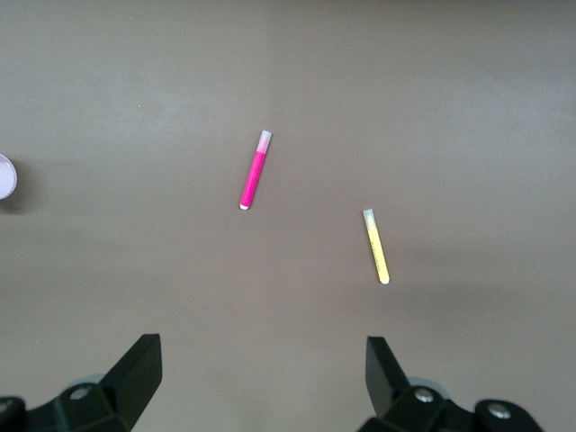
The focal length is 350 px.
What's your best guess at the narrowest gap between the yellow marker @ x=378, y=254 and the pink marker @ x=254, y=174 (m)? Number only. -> 0.18
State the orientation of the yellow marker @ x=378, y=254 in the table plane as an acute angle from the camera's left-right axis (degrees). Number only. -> 74
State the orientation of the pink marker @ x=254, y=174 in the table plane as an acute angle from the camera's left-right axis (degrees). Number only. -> 73
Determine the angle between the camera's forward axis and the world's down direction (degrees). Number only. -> 8
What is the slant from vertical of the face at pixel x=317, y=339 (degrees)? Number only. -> 90
